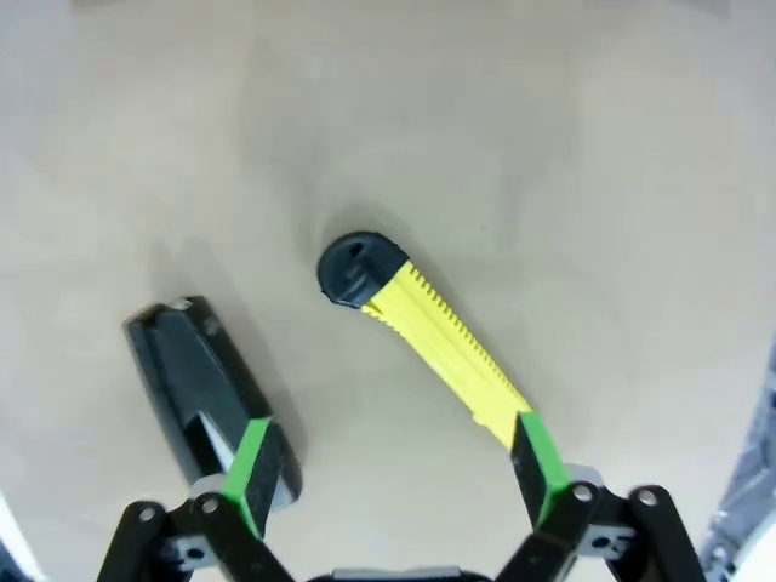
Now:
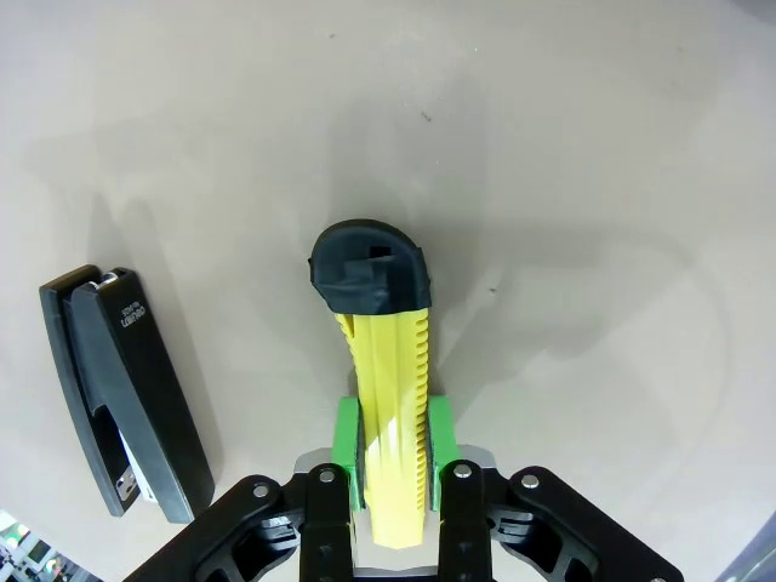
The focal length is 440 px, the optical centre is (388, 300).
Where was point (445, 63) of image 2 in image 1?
[407, 84]
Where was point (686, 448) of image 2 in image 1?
[664, 316]
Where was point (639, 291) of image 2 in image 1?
[583, 204]
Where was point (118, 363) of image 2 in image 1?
[209, 365]
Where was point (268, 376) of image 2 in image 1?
[331, 348]
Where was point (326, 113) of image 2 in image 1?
[334, 137]
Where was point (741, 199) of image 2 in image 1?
[636, 120]
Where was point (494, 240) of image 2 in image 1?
[472, 196]
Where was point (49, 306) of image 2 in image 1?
[133, 336]
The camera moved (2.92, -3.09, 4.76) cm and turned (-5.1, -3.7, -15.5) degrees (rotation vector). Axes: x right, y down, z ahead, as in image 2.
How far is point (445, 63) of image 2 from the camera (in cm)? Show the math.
In image 1: (407, 84)
Lens distortion: too large to triangulate
Depth by eye ≈ 12.0 cm
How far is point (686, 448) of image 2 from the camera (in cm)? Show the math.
In image 1: (664, 316)
Lens distortion: too large to triangulate
Depth by eye ≈ 15.2 cm
